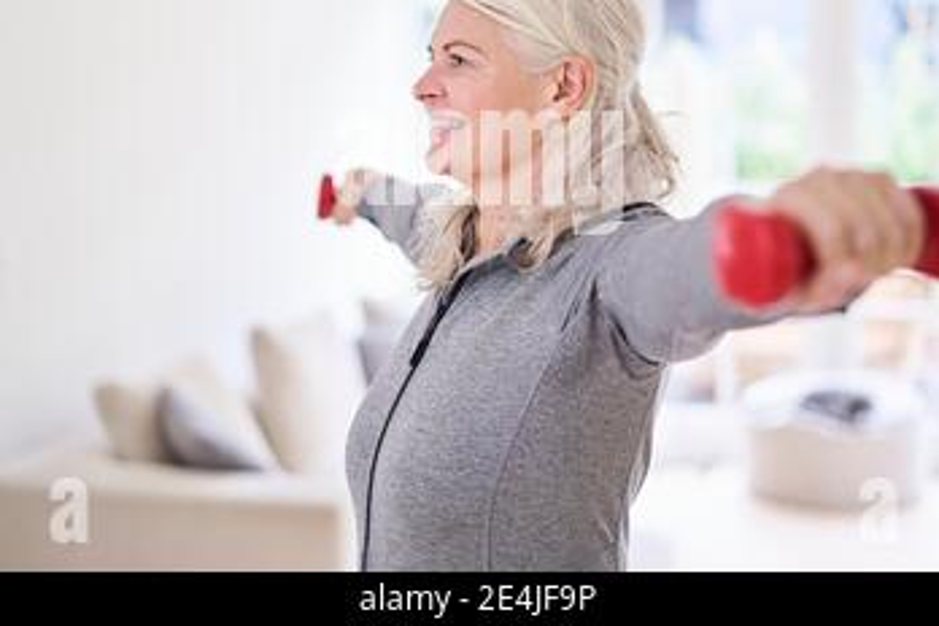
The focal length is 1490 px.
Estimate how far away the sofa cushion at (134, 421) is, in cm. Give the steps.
Opposite edges: (127, 381), (127, 460)
Physical span ≈ 17.7 cm
Span in the image = 460 - 381 = 79 px
Depth = focal length · physical span / span in the image = 1490 · 17.7 / 79 = 333.8 cm
